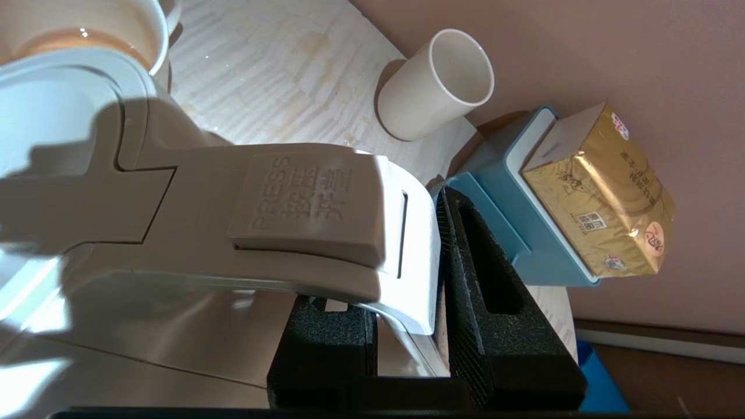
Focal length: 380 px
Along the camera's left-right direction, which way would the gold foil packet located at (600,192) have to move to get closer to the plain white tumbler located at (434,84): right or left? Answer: left
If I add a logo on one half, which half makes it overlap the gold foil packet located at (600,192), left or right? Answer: right
